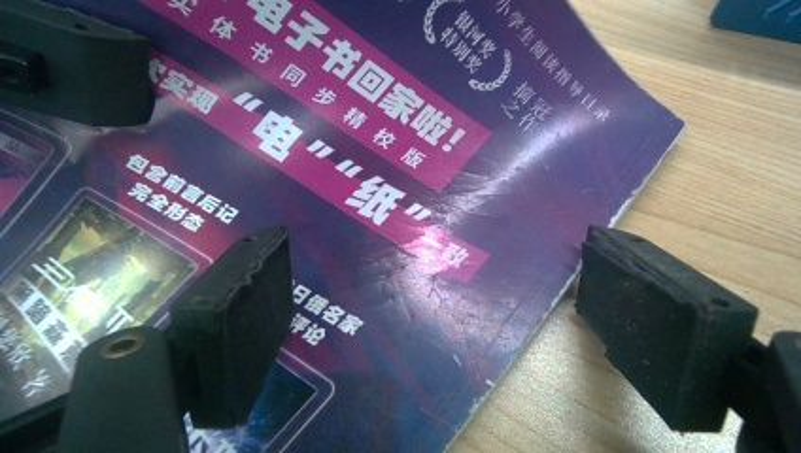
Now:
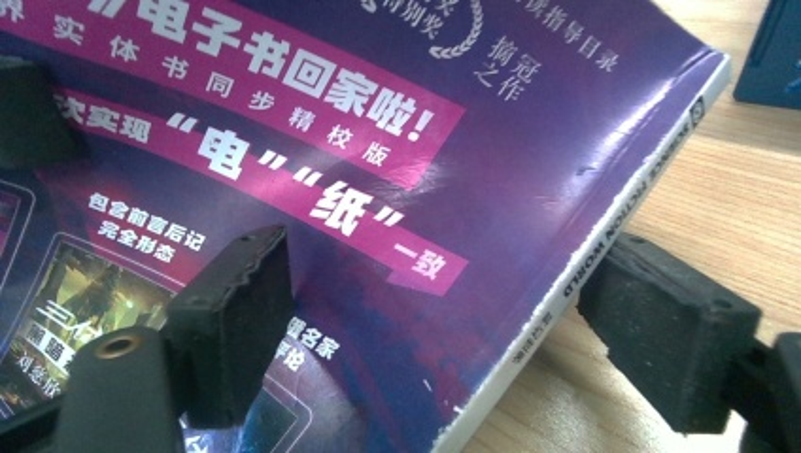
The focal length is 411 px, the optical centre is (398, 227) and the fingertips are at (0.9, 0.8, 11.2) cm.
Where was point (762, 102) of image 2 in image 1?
[736, 29]
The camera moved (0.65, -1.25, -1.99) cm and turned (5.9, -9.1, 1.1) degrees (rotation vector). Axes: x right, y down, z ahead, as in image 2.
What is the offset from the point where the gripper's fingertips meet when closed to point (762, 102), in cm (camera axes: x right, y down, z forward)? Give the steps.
Same point in image 1: (736, 29)
Lens distortion: small
Corrected for the turn = (736, 29) rotated by (-5.9, 9.1, -1.1) degrees = (837, 45)
Parallax in x = 837 − 762 = 75 px
Pixels from centre = 837 − 398 = 439 px
Depth = (focal length × move right − pixels from centre × move ahead) ÷ parallax = (411 × 0.65 − 439 × (-1.99)) ÷ 75 = (267.15 − (-873.61)) ÷ 75 = 1140.76 ÷ 75 = 15.2 cm
Right of the camera ≈ 13.6 cm
Down from the camera ≈ -4.7 cm
From the fingertips = (right, down, depth) − fingertips = (13.6, -4.7, 15.2) − (0.9, 0.8, 11.2) = (12.7, -5.5, 4.0) cm
Between the fingers? no
